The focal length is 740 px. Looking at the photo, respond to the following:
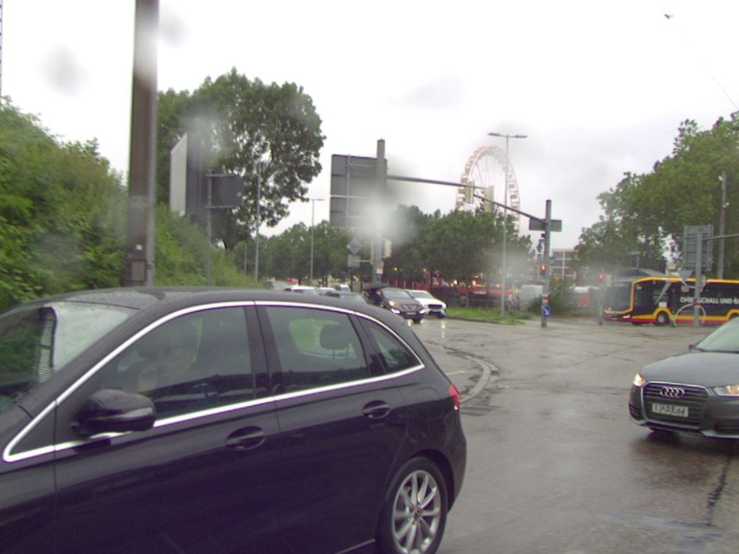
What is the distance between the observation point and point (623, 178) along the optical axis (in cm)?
6875

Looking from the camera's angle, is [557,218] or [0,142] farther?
[557,218]

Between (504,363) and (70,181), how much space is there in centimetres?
1057

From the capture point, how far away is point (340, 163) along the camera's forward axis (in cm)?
2525

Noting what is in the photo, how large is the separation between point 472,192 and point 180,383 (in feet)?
94.1

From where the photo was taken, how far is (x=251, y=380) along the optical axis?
3642mm

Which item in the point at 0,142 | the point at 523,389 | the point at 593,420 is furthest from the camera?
the point at 0,142

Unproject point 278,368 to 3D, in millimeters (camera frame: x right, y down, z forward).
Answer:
(-430, 413, 3413)

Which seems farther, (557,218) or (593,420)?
(557,218)

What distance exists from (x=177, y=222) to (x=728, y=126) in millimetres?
61379

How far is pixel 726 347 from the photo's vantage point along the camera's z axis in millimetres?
8744

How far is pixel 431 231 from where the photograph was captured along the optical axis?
6559cm

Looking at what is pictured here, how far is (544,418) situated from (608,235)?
5503 centimetres

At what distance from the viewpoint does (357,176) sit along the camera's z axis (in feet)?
83.8

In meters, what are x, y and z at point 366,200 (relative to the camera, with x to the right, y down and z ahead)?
(-0.17, -2.52, 25.66)

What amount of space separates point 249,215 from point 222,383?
40.2 m

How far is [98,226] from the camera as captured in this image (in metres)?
14.7

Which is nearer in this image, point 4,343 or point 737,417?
point 4,343

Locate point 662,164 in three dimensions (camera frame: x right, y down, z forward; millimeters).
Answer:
(23271, -8713, 64246)

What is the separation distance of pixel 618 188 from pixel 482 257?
45.4 ft

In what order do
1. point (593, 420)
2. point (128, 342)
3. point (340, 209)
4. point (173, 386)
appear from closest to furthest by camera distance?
point (128, 342), point (173, 386), point (593, 420), point (340, 209)

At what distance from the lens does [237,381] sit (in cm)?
346

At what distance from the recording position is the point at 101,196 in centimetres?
1540
